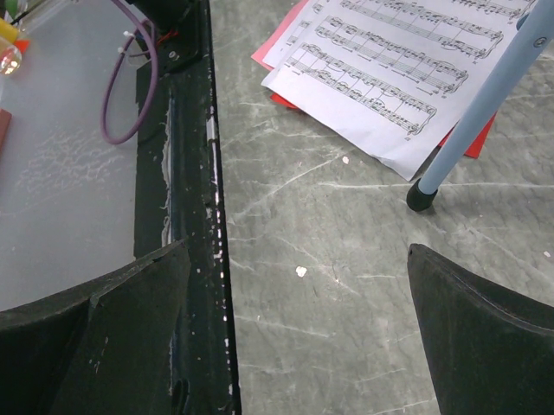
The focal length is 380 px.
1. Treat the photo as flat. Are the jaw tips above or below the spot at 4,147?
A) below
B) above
A) below
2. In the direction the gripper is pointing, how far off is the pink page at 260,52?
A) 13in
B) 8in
A) 13in
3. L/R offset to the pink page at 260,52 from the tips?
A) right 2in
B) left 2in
B) left 2in
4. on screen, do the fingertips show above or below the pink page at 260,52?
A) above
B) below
B) below
